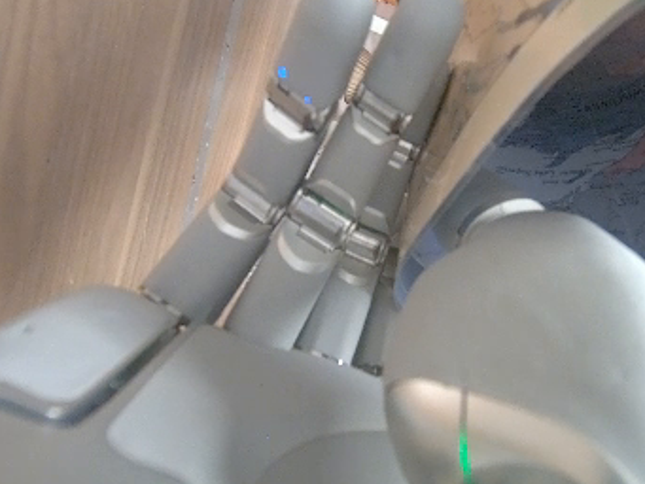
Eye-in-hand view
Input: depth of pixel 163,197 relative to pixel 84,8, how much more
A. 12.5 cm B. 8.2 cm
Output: A
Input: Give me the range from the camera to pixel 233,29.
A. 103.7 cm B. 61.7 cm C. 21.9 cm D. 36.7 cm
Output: D
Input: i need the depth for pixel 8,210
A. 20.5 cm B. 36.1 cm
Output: A
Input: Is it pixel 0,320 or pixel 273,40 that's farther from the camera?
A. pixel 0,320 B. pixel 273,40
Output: B
